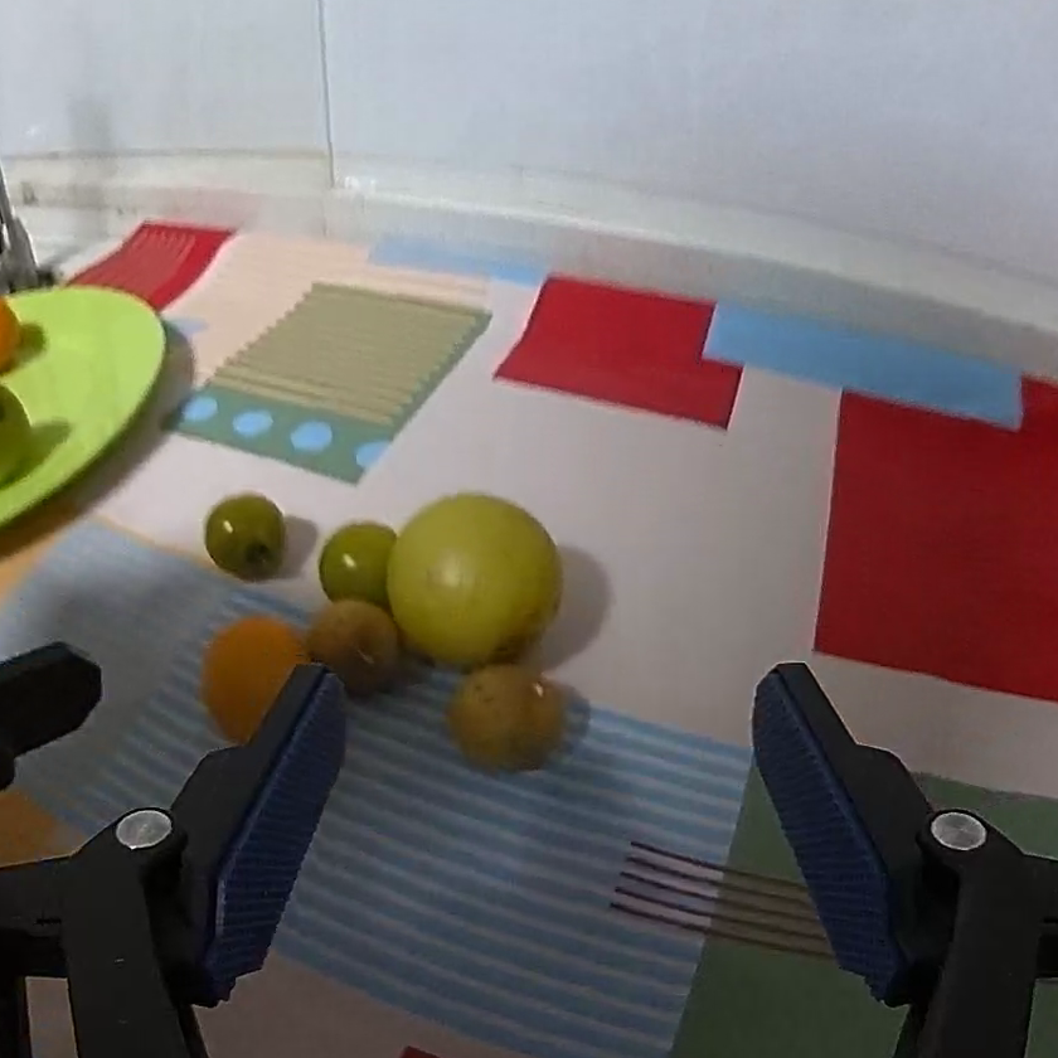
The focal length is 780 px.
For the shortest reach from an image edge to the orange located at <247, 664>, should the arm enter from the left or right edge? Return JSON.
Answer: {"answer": "left"}
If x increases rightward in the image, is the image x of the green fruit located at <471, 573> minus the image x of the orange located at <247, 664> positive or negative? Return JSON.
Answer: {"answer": "positive"}
